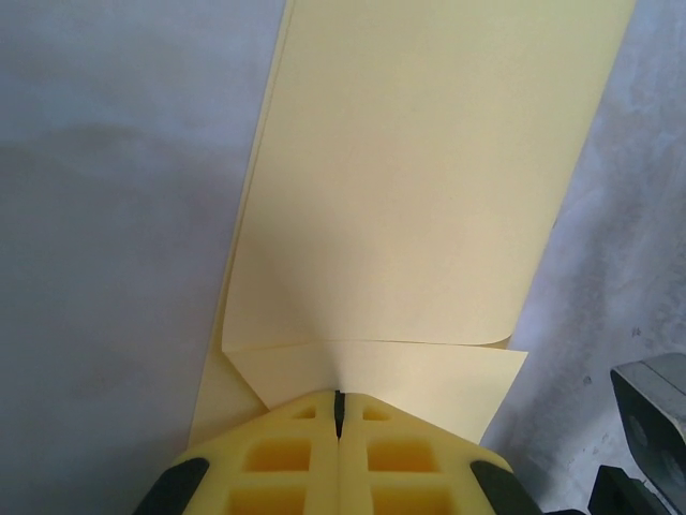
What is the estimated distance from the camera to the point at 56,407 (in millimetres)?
61

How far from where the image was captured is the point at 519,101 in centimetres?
10.5

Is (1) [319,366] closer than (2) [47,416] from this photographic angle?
No

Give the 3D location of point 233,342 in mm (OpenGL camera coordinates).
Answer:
(-18, -15, -76)

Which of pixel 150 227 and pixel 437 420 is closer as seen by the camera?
pixel 150 227

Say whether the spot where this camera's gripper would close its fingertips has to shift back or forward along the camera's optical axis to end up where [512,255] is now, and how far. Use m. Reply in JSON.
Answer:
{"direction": "forward", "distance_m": 0.031}

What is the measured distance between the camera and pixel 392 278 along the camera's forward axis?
9.5cm

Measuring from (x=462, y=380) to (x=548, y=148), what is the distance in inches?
2.84

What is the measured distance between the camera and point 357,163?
0.080 metres

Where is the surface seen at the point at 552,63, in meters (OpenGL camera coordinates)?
(0.056, 0.051, -0.108)

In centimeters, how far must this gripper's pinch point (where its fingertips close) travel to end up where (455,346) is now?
4.3

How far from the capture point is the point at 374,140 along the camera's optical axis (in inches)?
3.17

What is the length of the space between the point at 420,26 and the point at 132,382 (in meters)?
0.081

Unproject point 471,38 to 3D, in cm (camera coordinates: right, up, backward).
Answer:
(2.8, 4.7, -8.8)

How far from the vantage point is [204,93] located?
61 millimetres

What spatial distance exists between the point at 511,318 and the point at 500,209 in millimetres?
41

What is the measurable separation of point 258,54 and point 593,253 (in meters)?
0.149

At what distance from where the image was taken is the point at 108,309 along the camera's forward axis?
0.061 meters

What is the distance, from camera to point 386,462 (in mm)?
73

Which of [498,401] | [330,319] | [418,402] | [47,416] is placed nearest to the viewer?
[47,416]

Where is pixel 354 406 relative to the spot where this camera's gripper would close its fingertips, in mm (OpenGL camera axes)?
(3, 6, 11)

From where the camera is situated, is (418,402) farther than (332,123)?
Yes

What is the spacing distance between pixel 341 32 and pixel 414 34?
17mm

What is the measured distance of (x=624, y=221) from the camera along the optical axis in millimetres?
169

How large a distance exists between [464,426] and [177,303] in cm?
10.8

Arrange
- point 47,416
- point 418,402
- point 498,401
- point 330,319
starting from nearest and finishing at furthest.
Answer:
point 47,416 < point 330,319 < point 418,402 < point 498,401

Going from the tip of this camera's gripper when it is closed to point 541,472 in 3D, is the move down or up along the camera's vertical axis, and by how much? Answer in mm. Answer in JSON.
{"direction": "down", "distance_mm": 66}
